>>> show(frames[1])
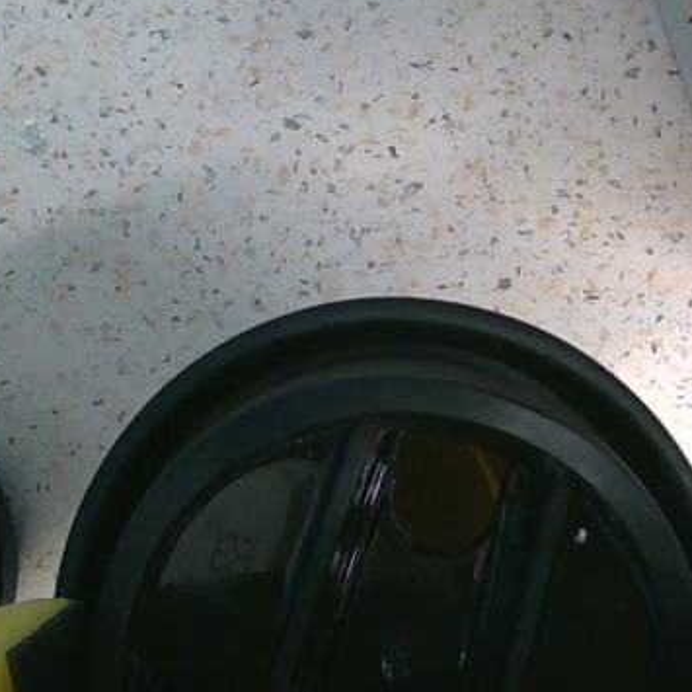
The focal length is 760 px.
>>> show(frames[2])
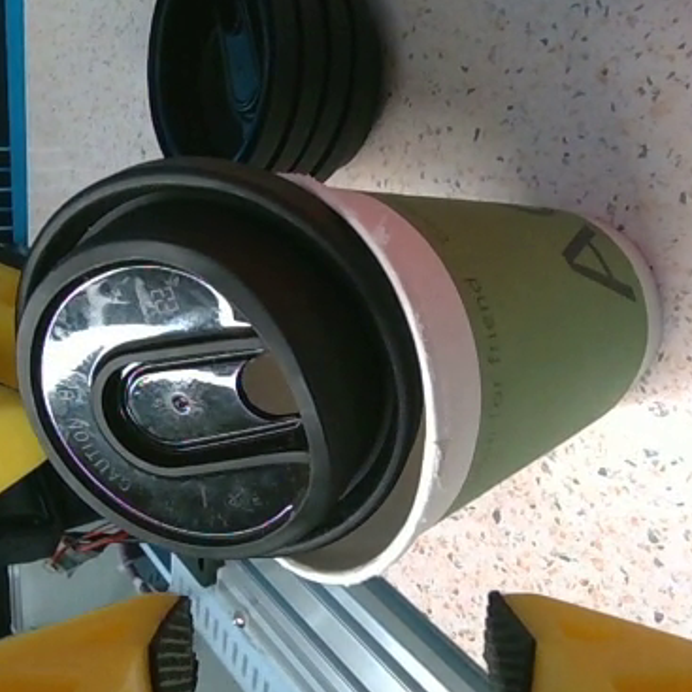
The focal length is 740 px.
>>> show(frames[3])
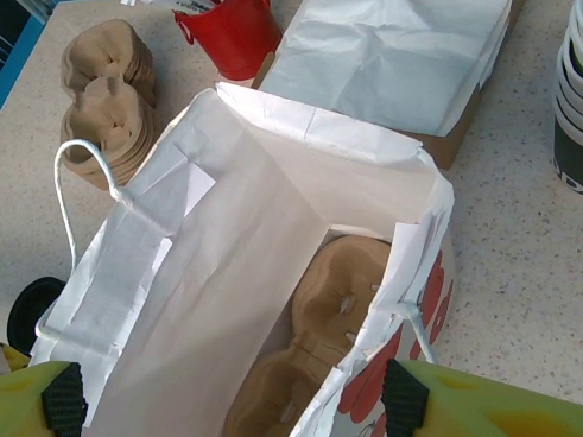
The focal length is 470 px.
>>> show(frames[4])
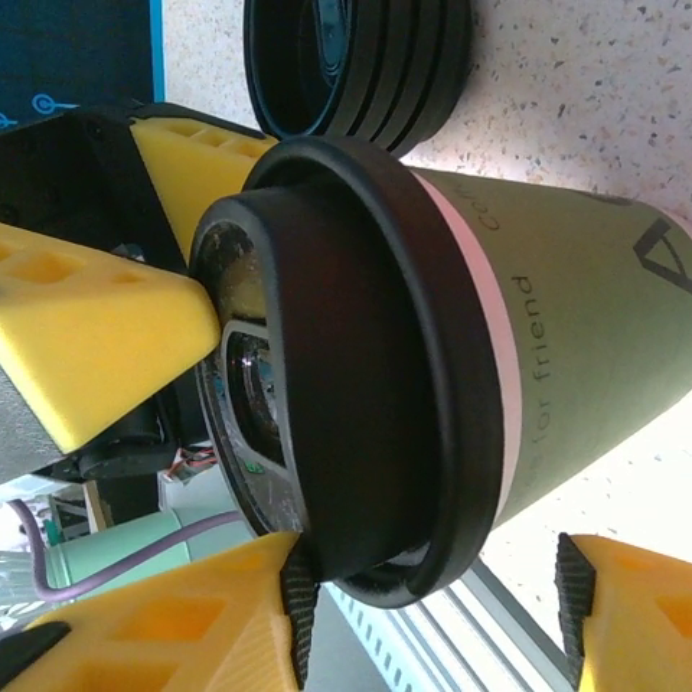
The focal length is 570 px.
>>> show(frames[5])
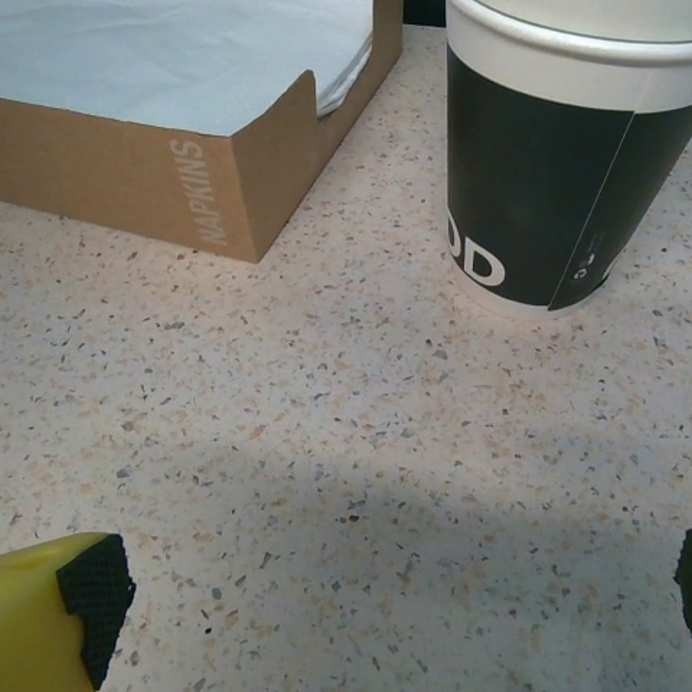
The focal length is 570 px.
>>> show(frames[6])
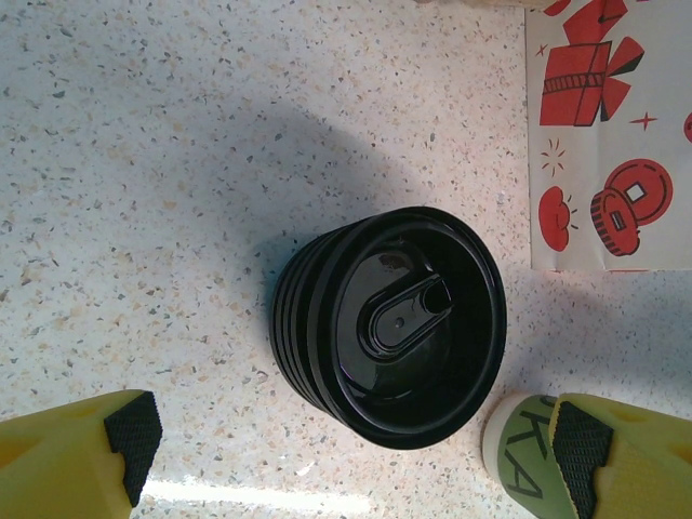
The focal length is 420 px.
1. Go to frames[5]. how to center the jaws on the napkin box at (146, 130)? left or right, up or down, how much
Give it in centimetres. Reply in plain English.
For a straight-on approach to the napkin box at (146, 130), shift the end effector 8.9 cm to the left and 5.5 cm up.
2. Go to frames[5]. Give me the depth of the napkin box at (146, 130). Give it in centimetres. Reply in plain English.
The napkin box at (146, 130) appears at a camera distance of 19.7 cm.
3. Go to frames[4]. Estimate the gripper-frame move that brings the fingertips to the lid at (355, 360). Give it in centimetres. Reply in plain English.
The TCP reaches the lid at (355, 360) after a tool-frame translation of 1.1 cm to the left, 3.8 cm up and 0.2 cm back.
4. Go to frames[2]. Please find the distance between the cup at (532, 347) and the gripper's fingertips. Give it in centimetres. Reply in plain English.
The straight-line distance between the gripper tips and the cup at (532, 347) is 8.0 cm.
